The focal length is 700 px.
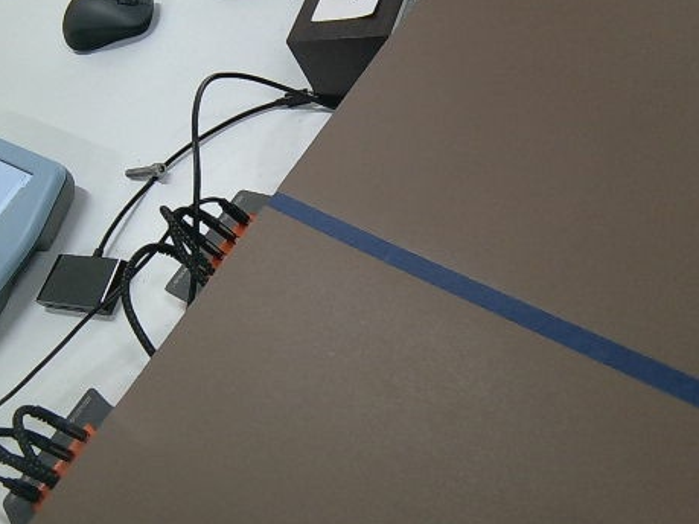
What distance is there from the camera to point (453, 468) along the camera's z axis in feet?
0.902

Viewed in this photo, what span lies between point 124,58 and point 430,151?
0.452 meters

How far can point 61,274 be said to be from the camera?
550 millimetres

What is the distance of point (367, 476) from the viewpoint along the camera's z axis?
28.6 centimetres

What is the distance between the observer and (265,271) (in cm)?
35.8

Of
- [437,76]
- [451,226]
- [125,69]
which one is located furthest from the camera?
[125,69]

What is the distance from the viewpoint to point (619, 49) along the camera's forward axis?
349 mm

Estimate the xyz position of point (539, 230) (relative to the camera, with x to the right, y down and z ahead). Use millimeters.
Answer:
(84, -14, 314)

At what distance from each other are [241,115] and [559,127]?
316 millimetres

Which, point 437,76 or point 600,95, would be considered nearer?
point 600,95

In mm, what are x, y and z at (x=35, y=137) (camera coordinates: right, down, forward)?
(-306, -121, 683)

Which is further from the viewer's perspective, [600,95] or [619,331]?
[600,95]

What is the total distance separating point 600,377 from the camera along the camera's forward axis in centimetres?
27.3

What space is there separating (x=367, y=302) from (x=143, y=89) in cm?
42.8

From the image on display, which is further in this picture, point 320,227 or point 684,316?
point 320,227

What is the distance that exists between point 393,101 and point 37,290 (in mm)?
349

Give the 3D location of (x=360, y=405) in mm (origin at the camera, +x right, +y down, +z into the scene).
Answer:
(5, 62, 302)

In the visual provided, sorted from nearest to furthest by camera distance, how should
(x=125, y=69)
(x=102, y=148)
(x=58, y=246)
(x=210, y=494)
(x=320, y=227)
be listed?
1. (x=210, y=494)
2. (x=320, y=227)
3. (x=58, y=246)
4. (x=102, y=148)
5. (x=125, y=69)

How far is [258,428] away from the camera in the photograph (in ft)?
1.031

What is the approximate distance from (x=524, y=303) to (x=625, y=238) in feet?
0.164

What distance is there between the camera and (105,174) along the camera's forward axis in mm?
613

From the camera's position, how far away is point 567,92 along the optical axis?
0.347 metres

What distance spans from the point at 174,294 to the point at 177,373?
0.523 ft
